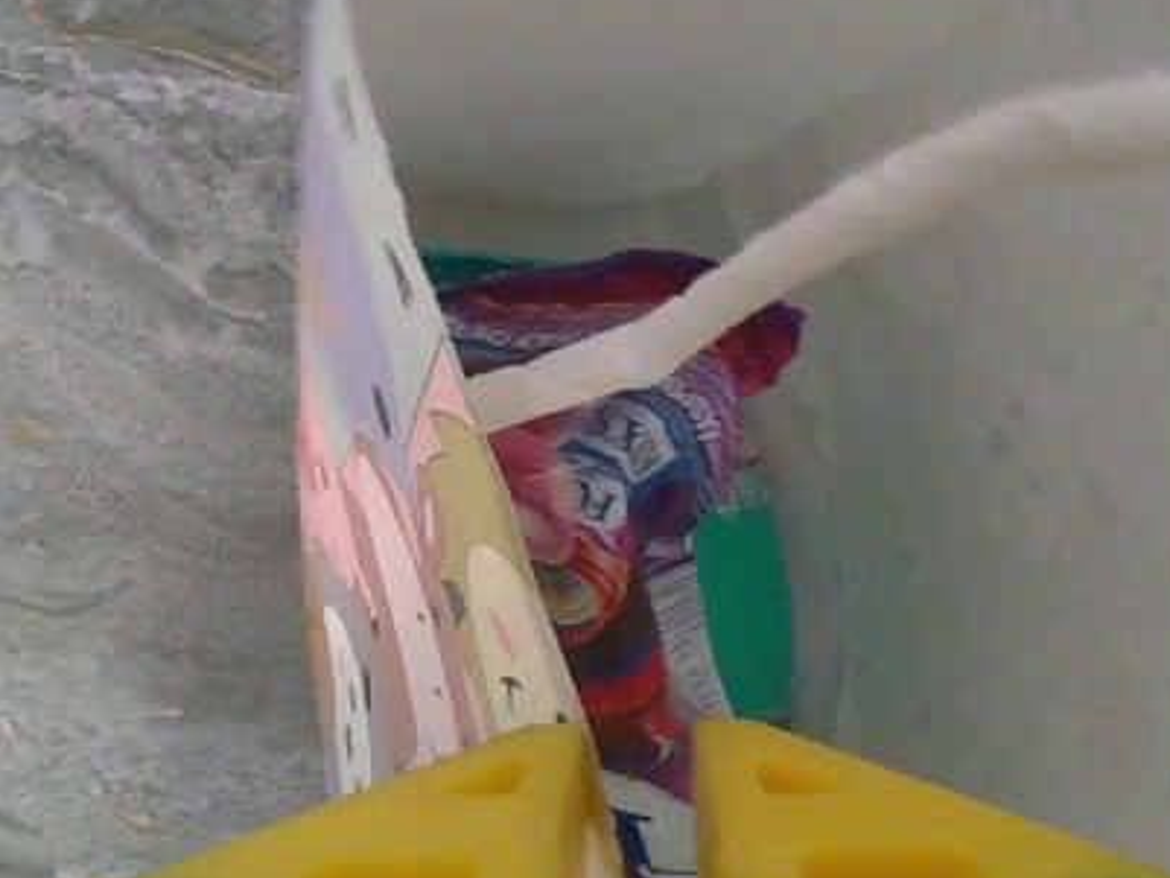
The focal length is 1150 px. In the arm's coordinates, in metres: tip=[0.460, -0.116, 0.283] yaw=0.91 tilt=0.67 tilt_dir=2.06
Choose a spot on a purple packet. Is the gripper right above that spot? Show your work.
Purple packet: pixel (608, 494)
Going straight down, the gripper lands at: (367, 598)
Offset right in the image ≈ 0.035 m
Offset up in the image ≈ 0.027 m
Image right, in the arm's axes = (cos(yaw), sin(yaw)) = (cos(0.91), sin(0.91)) = (0.614, 0.790)
Image up, in the arm's axes = (-sin(yaw), cos(yaw)) = (-0.790, 0.614)
Move = offset right · image right + offset up · image up = 0.035 · (0.614, 0.790) + 0.027 · (-0.790, 0.614) = (0.000, 0.044) m
Target = tip + move = (0.460, -0.116) + (0.000, 0.044) = (0.460, -0.072) m
Distance to move = √(0.000² + 0.044²) = 0.044 m
Lined up (within 0.02 m)? 0.044 ≥ 0.02, so no
